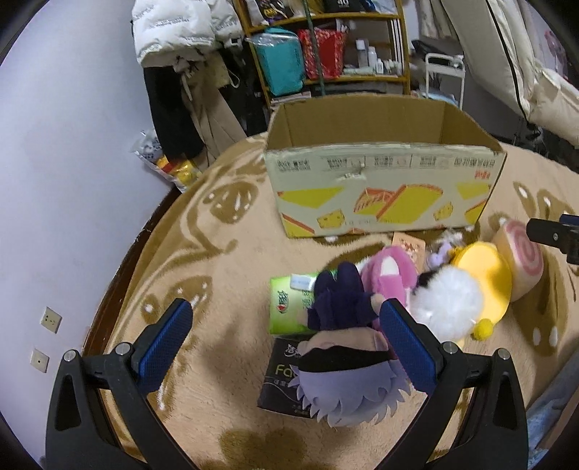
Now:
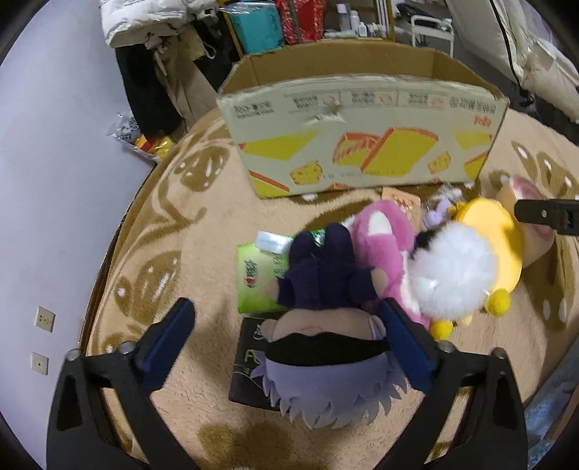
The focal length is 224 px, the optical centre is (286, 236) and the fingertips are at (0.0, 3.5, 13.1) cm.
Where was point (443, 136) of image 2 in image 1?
[447, 190]
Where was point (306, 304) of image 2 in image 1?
[326, 326]
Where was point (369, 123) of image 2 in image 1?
[386, 181]
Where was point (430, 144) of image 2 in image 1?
[435, 197]
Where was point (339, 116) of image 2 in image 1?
[362, 175]
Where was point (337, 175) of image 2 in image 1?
[356, 222]
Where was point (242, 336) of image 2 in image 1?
[274, 353]
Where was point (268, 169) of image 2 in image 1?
[299, 214]
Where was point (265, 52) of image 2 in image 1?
[296, 99]
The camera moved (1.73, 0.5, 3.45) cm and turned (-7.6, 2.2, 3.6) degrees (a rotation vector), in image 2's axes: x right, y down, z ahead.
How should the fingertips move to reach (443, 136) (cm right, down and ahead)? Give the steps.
Same point in image 1: (447, 190)
Lens distortion: too large to triangulate
Estimated depth ≈ 13.7 cm
Right of the camera ≈ 12.9 cm
Down from the camera ≈ -8.2 cm
From the fingertips = (right, down, depth) - fingertips = (12.9, -8.2, 13.7) - (0.0, 3.5, 13.1) = (12.9, -11.7, 0.6) cm
Between the fingers? no
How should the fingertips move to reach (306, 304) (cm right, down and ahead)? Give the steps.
Same point in image 1: (326, 326)
Lens distortion: too large to triangulate
Estimated depth ≈ 11.0 cm
Right of the camera ≈ 1.0 cm
Down from the camera ≈ 3.5 cm
From the fingertips = (right, down, depth) - fingertips = (1.0, 3.5, 11.0) - (0.0, 3.5, 13.1) = (1.0, 0.0, -2.1) cm
Between the fingers? yes
